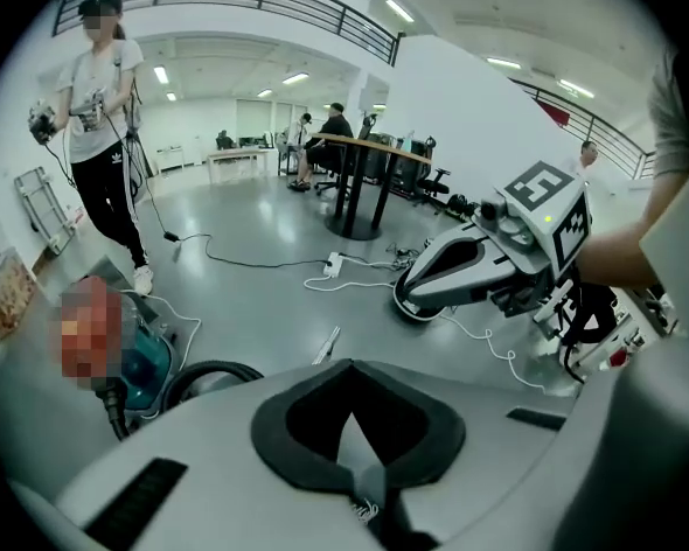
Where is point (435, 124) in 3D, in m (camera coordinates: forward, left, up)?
(2.581, -1.755, 2.973)

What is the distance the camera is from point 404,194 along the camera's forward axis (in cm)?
312.8

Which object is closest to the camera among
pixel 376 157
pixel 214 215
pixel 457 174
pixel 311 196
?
pixel 214 215

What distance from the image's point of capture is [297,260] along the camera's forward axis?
3.846 feet

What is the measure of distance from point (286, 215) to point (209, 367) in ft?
4.991

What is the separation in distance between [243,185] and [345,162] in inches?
73.15

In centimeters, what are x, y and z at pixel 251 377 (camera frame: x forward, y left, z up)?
(51.7, 31.7, -34.8)

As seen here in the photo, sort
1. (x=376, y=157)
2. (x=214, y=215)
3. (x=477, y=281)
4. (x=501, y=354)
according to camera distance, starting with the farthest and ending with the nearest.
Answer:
(x=376, y=157), (x=214, y=215), (x=501, y=354), (x=477, y=281)

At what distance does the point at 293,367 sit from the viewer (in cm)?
66.2

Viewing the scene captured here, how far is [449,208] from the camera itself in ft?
9.584

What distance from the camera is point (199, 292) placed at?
828 mm

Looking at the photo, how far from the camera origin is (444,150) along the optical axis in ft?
8.818

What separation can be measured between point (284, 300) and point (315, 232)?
785 mm

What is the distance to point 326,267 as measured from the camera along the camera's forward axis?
1127mm

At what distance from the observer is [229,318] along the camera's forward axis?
0.765 m

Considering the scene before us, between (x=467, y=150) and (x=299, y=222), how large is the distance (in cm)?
331.0

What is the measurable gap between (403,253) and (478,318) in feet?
2.512

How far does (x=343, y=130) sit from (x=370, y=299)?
230.6 cm

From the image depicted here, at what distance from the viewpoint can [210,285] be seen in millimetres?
882

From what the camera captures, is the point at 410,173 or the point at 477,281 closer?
the point at 477,281

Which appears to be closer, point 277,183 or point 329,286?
point 329,286

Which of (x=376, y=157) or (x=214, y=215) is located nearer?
(x=214, y=215)

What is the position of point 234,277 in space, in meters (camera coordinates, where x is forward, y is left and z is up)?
(0.966, 0.661, -0.011)
